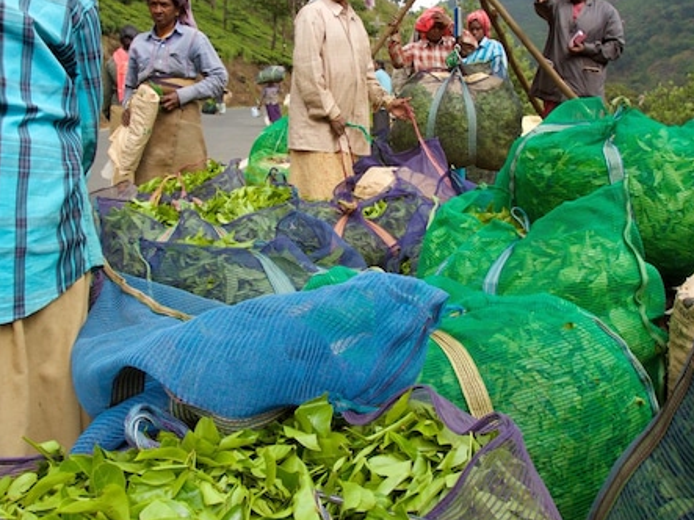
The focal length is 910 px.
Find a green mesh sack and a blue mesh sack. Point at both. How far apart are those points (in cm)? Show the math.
Green mesh sack: at (658, 176), depth ≈ 210.3 cm
Blue mesh sack: at (256, 350), depth ≈ 116.3 cm
Difference across the image ≈ 87.3 cm
Depth difference = 210.3 − 116.3 = 94.0 cm
Distance = √(difference across the image² + depth difference²) = √(87.3² + 94.0²) = 128.3 cm
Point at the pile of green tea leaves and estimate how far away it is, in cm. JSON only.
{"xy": [238, 484], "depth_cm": 103.9}
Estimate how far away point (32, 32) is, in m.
1.42
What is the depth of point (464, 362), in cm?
145.6
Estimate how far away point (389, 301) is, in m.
1.27
